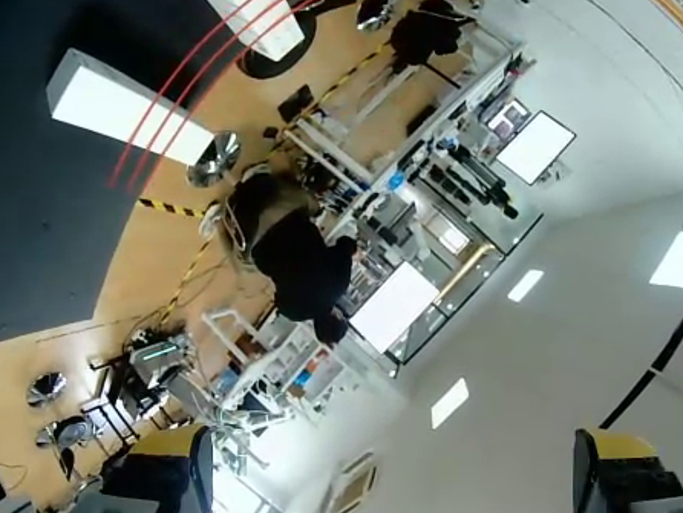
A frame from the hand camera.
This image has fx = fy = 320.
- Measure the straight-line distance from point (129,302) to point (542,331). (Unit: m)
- 3.643 m
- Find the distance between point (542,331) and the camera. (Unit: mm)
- 2736 mm
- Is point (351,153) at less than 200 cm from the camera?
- No
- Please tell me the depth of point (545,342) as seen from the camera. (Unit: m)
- 2.524 m
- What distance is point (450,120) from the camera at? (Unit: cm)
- 185.5 cm
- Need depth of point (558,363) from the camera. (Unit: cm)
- 207.4 cm
